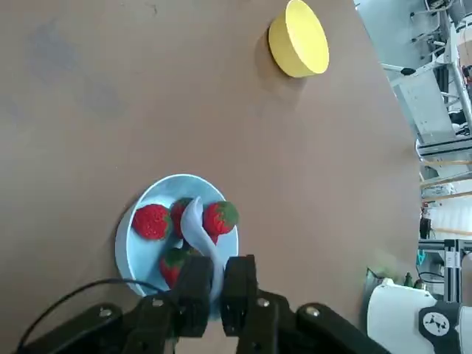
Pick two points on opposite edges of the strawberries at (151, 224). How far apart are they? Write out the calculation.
True size: about 3.1 cm
Opposite edges: (151, 204), (151, 240)
Apparent size = 240 - 204 = 36 px
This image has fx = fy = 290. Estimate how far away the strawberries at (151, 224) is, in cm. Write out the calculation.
Distance from the camera = focal length * true size / apparent size = 290 * 3.1 / 36 = 25.0 cm
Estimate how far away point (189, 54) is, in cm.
33.7
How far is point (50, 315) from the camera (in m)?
0.212
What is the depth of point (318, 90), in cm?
54.3
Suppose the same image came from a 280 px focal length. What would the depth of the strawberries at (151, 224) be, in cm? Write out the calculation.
Distance from the camera = focal length * true size / apparent size = 280 * 3.1 / 36 = 24.1 cm
